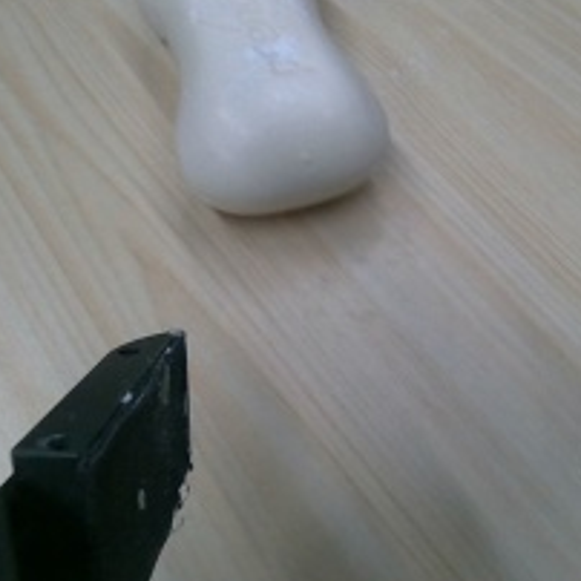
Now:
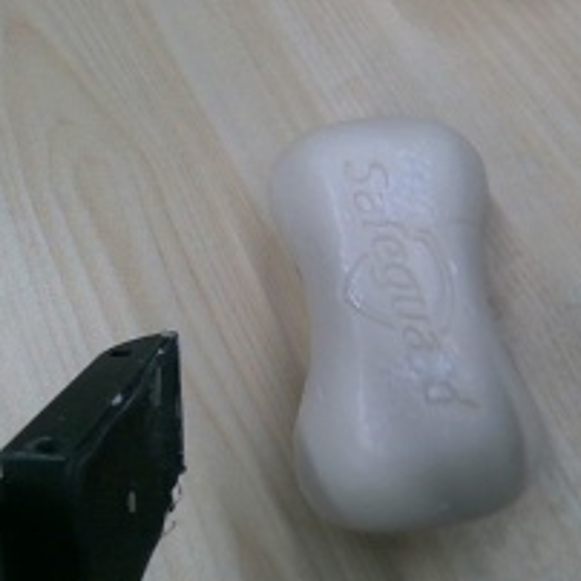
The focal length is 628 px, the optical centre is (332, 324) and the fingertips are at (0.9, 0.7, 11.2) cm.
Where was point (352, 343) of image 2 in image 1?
[207, 52]
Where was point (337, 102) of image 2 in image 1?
out of view
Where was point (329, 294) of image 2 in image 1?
[187, 26]
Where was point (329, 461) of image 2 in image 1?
[201, 165]
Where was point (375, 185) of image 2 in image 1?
out of view
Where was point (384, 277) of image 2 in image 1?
[228, 0]
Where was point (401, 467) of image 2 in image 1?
[260, 135]
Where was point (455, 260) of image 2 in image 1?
out of view
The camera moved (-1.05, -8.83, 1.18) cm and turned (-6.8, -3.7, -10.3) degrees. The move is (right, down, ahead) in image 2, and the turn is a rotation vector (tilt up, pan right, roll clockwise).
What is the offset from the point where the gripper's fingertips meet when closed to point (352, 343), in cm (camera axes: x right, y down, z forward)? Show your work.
In image 1: (207, 52)
Lens distortion: small
With the camera's turn undone = (207, 52) rotated by (6.8, 3.7, 10.3) degrees = (302, -54)
Parallax in y = -54 - 343 = -397 px
Pixels from centre = -54 - 324 = -378 px
Depth = (focal length * move down - pixels from centre * move ahead) / parallax = (628 * (-8.83) - (-378) * 1.18) / (-397) = (-5545.24 - (-446.04)) / (-397) = -5099.2 / (-397) = 12.8 cm
Right of the camera = (x - centre x) * depth / focal length = (352 - 332) * 12.8 / 628 = 0.4 cm
Down from the camera = (y - centre y) * depth / focal length = (343 - 324) * 12.8 / 628 = 0.4 cm
Offset = (right, down, depth) - fingertips = (0.4, 0.4, 12.8) - (0.9, 0.7, 11.2) = (-0.5, -0.3, 1.6) cm
Between the fingers? no
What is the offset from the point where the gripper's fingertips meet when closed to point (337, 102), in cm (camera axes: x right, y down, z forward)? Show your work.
In image 1: out of view, so can't triangulate
Estimated depth ~ 17.5 cm
Right of the camera = (x - centre x) * depth / focal length = (337 - 332) * 17.5 / 628 = 0.1 cm
Down from the camera = (y - centre y) * depth / focal length = (102 - 324) * 17.5 / 628 = -6.2 cm
Offset = (right, down, depth) - fingertips = (0.1, -6.2, 17.5) - (0.9, 0.7, 11.2) = (-0.8, -6.9, 6.3) cm
Between the fingers? no
